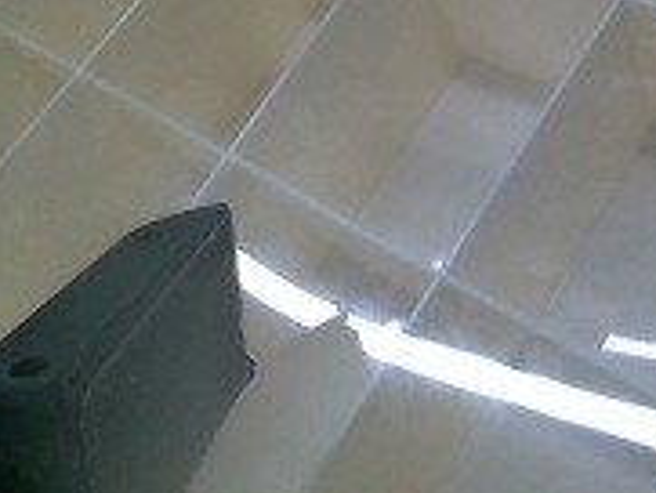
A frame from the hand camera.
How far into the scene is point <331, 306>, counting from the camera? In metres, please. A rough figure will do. around 0.19 metres
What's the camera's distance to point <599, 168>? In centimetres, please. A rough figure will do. around 16 centimetres
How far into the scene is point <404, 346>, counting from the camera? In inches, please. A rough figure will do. around 5 inches
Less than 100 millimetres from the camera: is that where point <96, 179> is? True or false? false
